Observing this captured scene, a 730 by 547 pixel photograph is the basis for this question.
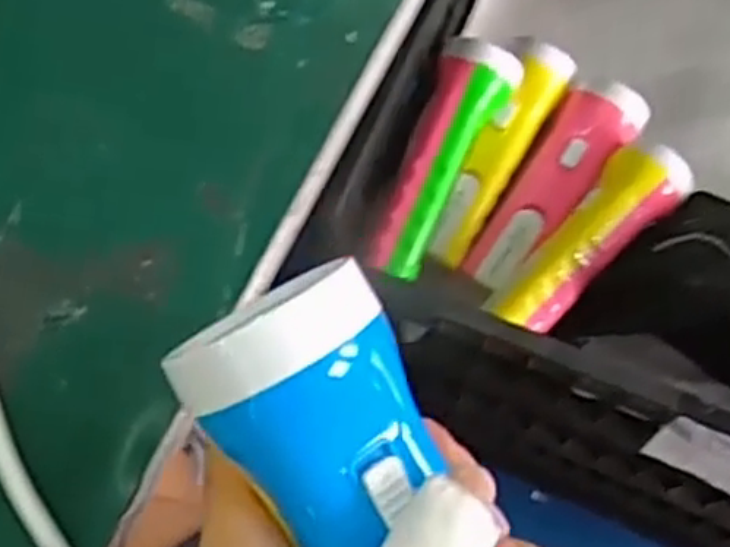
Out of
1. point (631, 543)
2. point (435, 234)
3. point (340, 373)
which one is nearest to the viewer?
point (340, 373)

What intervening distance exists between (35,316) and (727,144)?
514mm

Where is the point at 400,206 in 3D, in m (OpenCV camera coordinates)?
(0.021, -0.040, 0.605)

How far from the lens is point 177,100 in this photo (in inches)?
12.95

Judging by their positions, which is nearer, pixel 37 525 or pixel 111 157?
pixel 37 525

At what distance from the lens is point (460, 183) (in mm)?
644

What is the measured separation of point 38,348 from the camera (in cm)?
30.8

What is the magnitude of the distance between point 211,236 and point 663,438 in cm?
33.6

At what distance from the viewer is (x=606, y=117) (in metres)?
0.657

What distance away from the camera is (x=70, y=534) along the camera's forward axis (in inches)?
11.45

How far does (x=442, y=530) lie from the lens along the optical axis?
0.222 m

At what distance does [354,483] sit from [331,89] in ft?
0.480

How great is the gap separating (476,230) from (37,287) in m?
0.375

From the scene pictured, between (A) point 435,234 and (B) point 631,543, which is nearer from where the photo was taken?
(A) point 435,234

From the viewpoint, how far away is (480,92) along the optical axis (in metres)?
0.614

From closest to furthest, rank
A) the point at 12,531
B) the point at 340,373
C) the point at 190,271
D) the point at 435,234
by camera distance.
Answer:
the point at 340,373, the point at 12,531, the point at 190,271, the point at 435,234

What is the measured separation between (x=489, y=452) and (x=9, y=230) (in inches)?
27.05

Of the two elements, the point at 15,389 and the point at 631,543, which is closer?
the point at 15,389

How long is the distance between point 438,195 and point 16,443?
35.9 cm

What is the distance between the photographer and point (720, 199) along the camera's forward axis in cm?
63.9

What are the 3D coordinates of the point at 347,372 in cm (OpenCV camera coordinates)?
(-0.4, 2.4, 23.9)

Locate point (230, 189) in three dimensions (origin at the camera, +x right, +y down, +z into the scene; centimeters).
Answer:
(-4.3, -2.7, 32.2)

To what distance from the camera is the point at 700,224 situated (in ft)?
2.050
